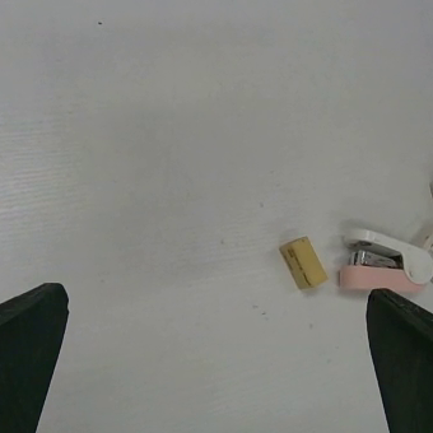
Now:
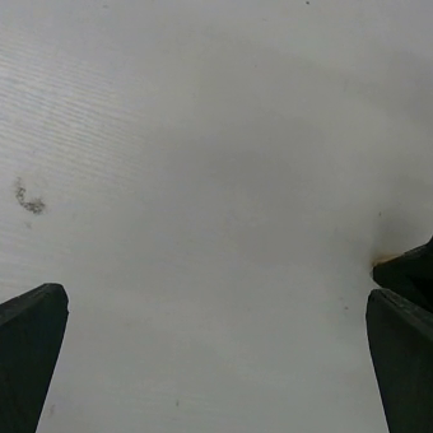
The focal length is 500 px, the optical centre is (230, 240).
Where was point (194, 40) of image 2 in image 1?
out of view
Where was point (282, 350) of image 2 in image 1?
[212, 388]
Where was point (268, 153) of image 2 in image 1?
[118, 201]
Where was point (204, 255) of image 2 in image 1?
[92, 332]
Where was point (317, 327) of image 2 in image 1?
[240, 349]
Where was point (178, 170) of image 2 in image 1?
[29, 259]
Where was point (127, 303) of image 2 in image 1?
hidden
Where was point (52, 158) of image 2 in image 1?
out of view
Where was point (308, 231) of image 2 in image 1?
[192, 259]
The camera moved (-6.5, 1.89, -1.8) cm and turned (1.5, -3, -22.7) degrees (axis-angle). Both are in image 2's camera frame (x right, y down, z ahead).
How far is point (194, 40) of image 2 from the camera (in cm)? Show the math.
Same point in image 1: out of view, so can't triangulate
Depth ≈ 31.6 cm
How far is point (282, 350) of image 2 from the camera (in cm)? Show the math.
Same point in image 1: (212, 388)
Lens distortion: small
With the camera's turn undone = (212, 388) rotated by (-1.5, 3, 22.7) degrees = (179, 388)
Shift in x = 179 - 282 = -103 px
Pixels from centre = 179 - 230 = -51 px
Depth = (focal length * move right - pixels from centre * move ahead) / shift = (500 * (-6.5) - (-51) * (-1.8)) / (-103) = (-3250 - 91.8) / (-103) = -3341.8 / (-103) = 32.4 cm
